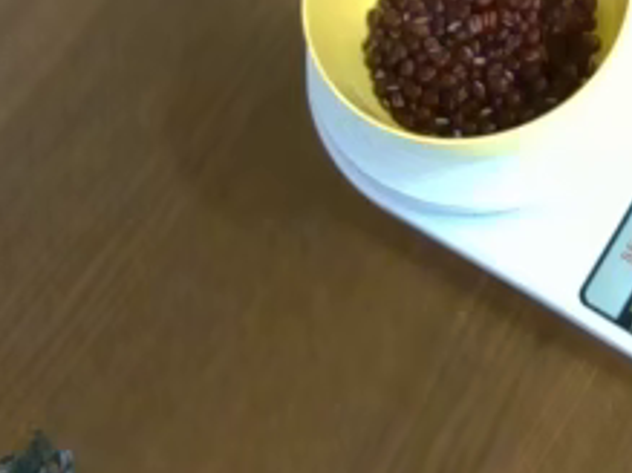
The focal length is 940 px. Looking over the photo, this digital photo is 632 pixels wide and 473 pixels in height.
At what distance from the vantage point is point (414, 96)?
35.8 cm

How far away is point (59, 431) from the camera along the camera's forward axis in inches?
16.59

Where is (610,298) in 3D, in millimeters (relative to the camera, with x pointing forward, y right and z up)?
(339, 109, -24)

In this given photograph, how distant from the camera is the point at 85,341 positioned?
1.409 feet

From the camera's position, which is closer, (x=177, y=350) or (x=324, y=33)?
(x=324, y=33)

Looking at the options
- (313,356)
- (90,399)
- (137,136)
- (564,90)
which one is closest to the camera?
(564,90)

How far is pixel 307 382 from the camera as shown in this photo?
392mm

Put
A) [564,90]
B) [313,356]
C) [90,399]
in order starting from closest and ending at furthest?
1. [564,90]
2. [313,356]
3. [90,399]

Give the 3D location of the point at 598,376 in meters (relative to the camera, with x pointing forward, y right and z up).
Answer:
(0.354, 0.109, -0.055)

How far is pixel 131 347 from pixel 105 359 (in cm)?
1.2

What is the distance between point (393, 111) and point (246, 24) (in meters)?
0.12

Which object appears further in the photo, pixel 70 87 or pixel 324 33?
pixel 70 87

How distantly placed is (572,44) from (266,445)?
199mm

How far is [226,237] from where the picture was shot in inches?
16.60

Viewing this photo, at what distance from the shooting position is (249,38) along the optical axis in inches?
17.59

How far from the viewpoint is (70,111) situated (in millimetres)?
465

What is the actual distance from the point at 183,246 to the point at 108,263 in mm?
34

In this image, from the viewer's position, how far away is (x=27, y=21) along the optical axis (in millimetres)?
488

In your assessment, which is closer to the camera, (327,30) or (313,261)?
(327,30)

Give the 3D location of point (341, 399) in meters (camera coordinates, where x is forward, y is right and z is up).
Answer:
(0.385, 0.012, -0.065)

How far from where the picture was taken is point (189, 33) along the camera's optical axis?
0.46 m

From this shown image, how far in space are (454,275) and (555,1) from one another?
118 mm

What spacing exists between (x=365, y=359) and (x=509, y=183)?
95 millimetres
